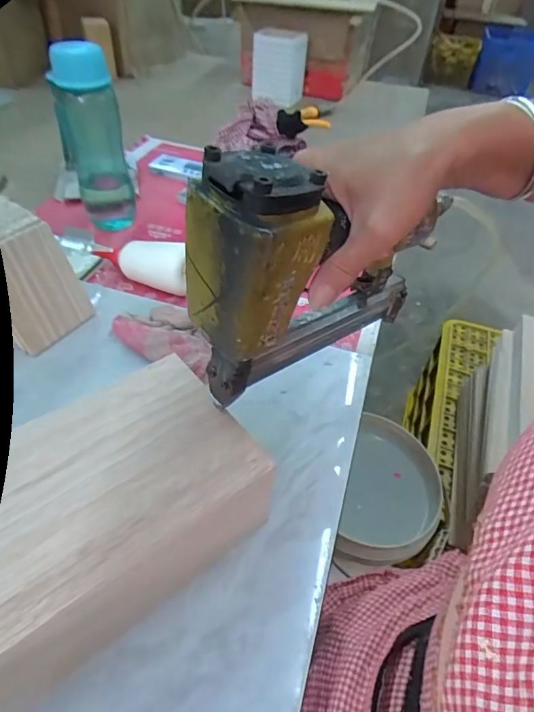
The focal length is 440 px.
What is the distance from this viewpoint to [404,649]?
0.292m

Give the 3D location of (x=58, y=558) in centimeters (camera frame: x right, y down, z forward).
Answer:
(-11.4, 11.1, 24.2)

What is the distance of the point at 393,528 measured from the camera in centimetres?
70.7

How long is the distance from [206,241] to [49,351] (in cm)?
32.2

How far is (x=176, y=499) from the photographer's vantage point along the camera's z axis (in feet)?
0.890

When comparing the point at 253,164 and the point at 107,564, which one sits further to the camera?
the point at 107,564

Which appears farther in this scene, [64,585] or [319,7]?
[319,7]

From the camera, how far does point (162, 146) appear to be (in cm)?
92.4

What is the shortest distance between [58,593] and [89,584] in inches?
0.59

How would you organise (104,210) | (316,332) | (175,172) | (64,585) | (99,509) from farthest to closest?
(175,172), (104,210), (316,332), (99,509), (64,585)

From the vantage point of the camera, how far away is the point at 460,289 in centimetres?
184.1

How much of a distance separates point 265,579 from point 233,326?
20.3 centimetres

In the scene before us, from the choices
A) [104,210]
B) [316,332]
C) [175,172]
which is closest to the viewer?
[316,332]

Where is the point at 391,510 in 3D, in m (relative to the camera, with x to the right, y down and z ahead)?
(0.210, 0.260, 0.745)

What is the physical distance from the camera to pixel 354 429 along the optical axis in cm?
42.9

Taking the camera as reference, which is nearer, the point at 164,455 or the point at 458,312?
the point at 164,455

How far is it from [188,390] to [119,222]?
48.8 centimetres

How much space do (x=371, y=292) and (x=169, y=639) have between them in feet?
0.970

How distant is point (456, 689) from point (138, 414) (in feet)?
0.783

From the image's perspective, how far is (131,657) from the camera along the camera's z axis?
28.8cm

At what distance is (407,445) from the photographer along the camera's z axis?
0.842 m

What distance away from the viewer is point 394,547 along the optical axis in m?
0.669

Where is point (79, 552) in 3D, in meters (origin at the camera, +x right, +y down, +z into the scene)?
(-0.104, 0.108, 0.245)
